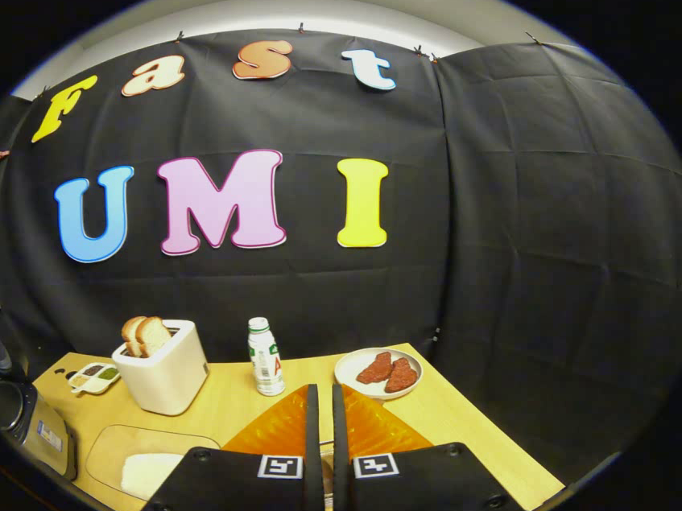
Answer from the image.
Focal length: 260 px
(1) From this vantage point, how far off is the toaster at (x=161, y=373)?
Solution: Approx. 0.333 metres
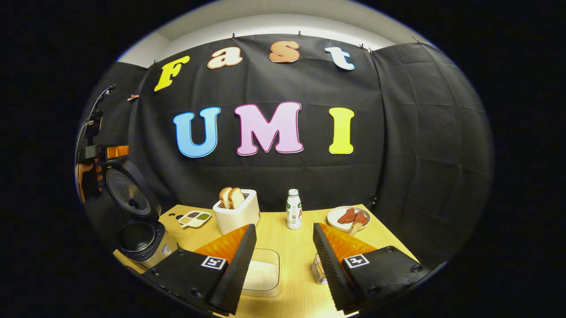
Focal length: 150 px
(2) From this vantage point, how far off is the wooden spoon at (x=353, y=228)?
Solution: Approx. 0.288 metres
